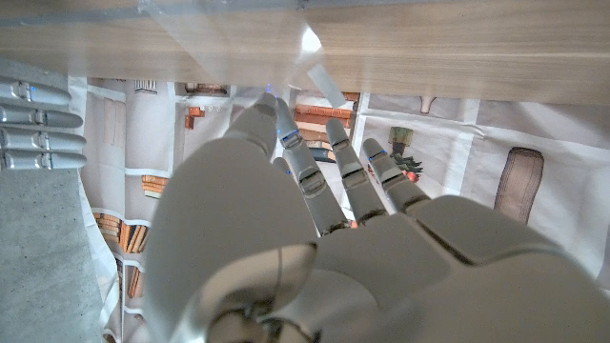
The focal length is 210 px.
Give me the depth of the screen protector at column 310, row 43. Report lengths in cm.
The depth is 25.1 cm.
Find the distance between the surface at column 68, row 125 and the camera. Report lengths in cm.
Estimated at 21.8 cm.
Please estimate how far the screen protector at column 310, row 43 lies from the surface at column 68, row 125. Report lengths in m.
About 0.271 m, straight-line.
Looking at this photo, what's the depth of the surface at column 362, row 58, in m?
Maybe 0.274 m.
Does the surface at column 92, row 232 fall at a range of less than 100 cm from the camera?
Yes.
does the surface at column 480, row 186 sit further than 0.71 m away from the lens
No.
